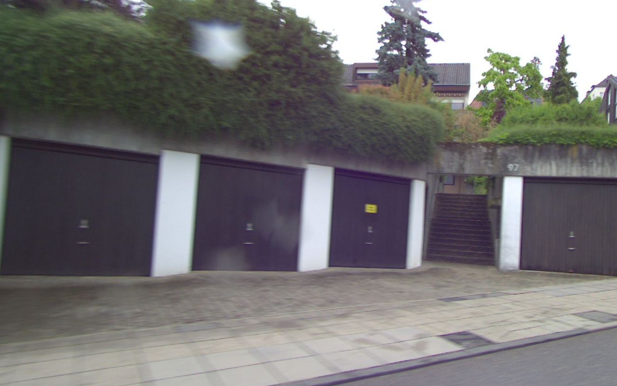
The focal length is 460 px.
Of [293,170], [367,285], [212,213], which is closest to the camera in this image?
[367,285]

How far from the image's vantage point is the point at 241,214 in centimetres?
1053

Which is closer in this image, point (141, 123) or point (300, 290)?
point (300, 290)

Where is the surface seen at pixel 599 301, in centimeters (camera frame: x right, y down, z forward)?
(465, 167, 689)

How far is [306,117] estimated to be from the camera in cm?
1051

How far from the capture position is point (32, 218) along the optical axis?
8991mm

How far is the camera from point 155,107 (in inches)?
367

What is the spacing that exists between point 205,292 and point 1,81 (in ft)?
15.4

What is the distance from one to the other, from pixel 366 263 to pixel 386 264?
0.62 metres

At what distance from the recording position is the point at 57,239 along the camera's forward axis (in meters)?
9.10

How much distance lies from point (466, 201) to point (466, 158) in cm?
611

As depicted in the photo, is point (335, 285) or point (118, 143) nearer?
point (335, 285)

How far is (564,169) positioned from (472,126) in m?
22.1

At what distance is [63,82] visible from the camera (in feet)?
28.3

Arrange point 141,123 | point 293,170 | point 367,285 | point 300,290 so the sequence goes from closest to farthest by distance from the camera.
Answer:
point 300,290 < point 367,285 < point 141,123 < point 293,170

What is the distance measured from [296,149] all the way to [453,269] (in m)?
4.88

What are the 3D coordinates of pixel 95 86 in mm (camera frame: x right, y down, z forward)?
(-3724, -1799, 8748)

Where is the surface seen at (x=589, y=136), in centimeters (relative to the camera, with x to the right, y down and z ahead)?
(704, -138, 1093)

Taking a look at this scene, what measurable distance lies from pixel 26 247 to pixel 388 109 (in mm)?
8086

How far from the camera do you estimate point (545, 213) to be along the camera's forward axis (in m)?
11.4

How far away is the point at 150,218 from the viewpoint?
384 inches

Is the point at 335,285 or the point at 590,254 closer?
the point at 335,285

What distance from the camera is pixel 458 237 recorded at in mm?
14396
